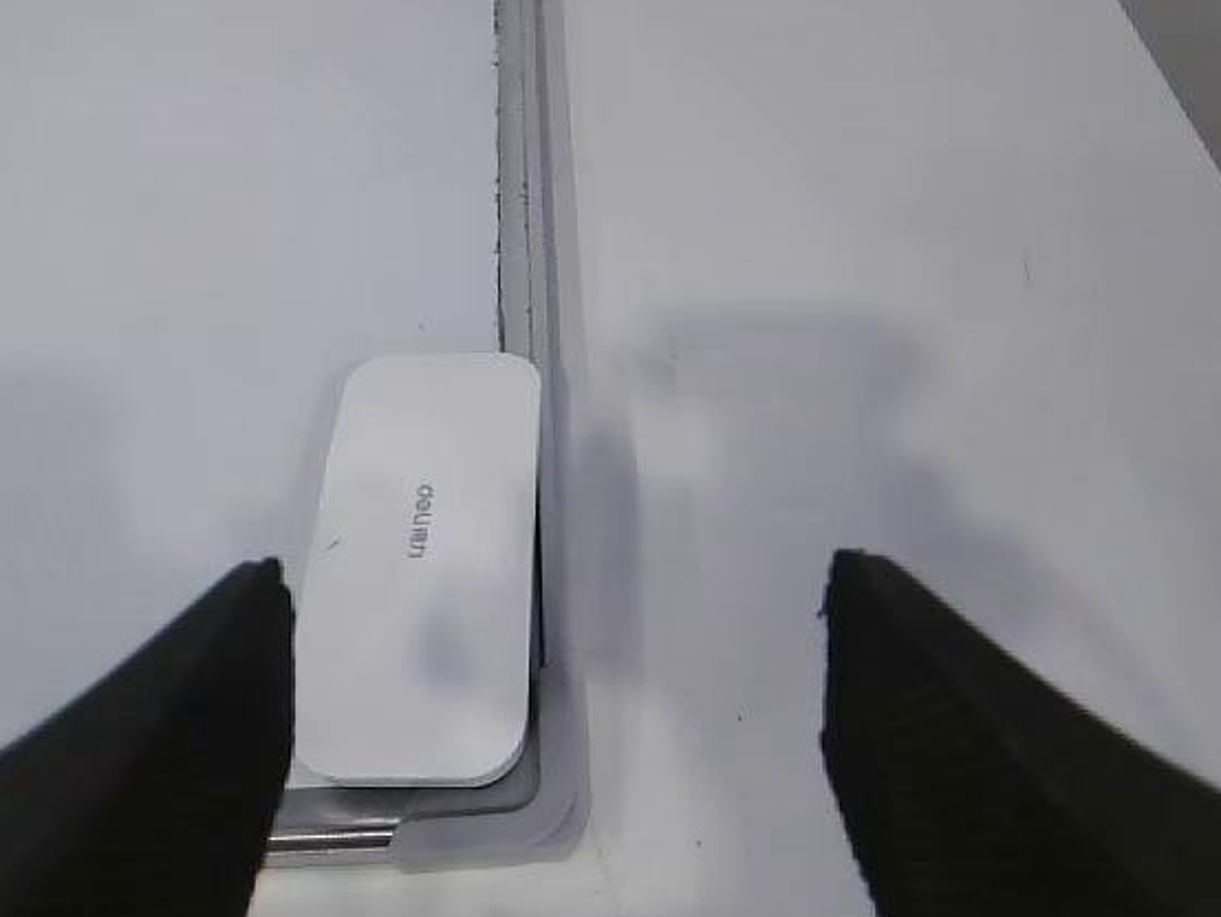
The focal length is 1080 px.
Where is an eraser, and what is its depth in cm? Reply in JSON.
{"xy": [419, 600], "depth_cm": 27.9}
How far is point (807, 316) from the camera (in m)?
0.386
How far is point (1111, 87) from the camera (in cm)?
45.6
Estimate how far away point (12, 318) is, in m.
0.386
